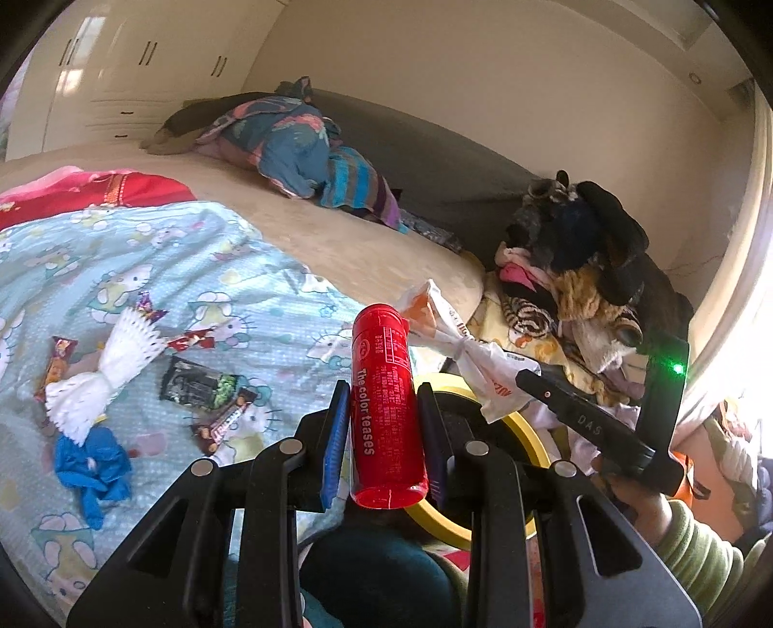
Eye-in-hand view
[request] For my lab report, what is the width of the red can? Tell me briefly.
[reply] Around 0.024m, I'd say.
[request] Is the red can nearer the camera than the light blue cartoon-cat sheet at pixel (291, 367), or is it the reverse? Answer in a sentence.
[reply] The closer one is the red can.
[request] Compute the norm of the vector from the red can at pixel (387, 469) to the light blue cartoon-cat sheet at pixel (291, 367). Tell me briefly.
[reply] About 0.277m apart.
